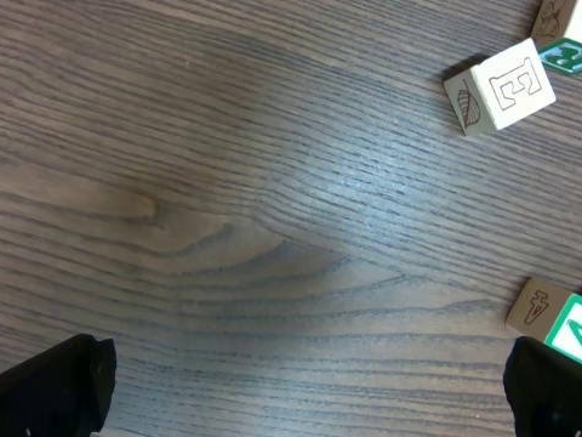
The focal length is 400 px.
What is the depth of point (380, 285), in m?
0.208
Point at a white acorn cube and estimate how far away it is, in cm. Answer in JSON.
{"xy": [500, 91], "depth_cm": 17.2}
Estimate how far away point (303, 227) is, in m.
0.202
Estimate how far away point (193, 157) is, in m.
0.195
